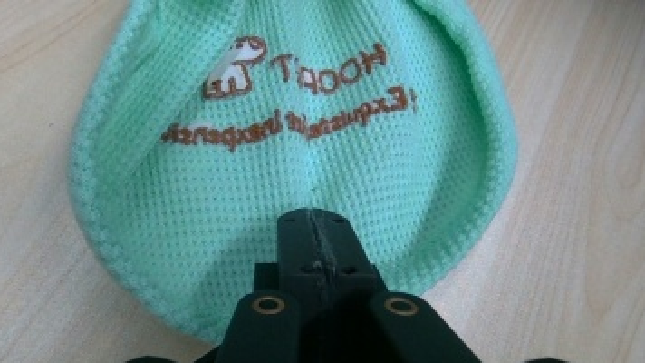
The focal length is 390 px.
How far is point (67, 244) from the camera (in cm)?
10.5
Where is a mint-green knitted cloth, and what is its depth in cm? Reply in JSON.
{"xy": [270, 107], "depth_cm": 10.3}
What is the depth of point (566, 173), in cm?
14.0
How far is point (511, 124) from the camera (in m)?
0.12
